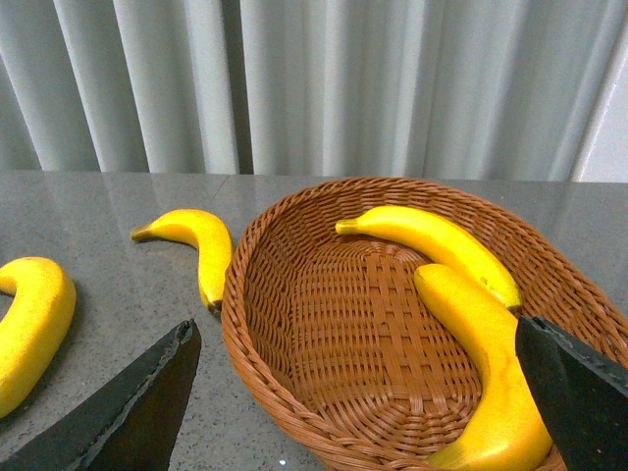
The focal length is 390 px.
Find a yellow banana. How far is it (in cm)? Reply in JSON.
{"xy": [428, 233], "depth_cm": 38.2}
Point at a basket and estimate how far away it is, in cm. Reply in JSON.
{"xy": [335, 343], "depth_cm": 29.8}
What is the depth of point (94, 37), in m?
0.562
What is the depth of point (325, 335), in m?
0.304
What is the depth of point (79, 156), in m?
0.670
